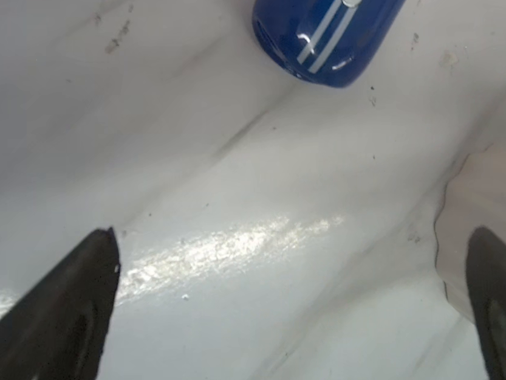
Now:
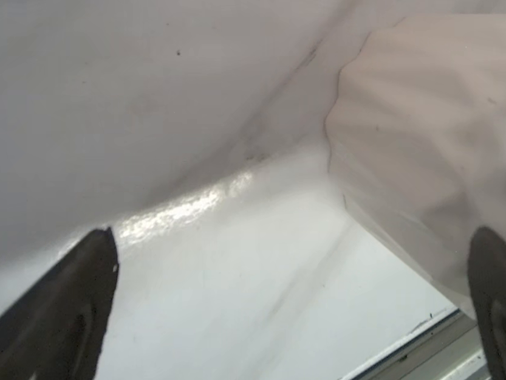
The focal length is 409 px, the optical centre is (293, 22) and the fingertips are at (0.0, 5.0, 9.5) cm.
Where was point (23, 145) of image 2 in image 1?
[282, 214]
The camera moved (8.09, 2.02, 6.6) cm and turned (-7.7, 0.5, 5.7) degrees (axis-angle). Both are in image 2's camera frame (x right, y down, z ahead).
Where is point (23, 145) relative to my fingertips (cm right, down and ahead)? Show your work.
In image 1: (282, 214)
Lens distortion: small
Without the rotation = (282, 214) rotated by (7.7, -0.5, -5.7) degrees = (295, 151)
Shift in x = 295 - 23 = 272 px
Pixels from centre = 295 - 293 = 2 px
Depth = (focal length × move right - pixels from centre × move ahead) / shift = (409 × 8.09 - 2 × 6.6) / 272 = (3308.81 - 13.2) / 272 = 3295.61 / 272 = 12.1 cm
Right of the camera ≈ -8.0 cm
Down from the camera ≈ 3.4 cm
From the fingertips = (right, down, depth) - fingertips = (-8.0, 3.4, 12.1) - (0.0, 5.0, 9.5) = (-8.0, -1.6, 2.6) cm
Between the fingers? no
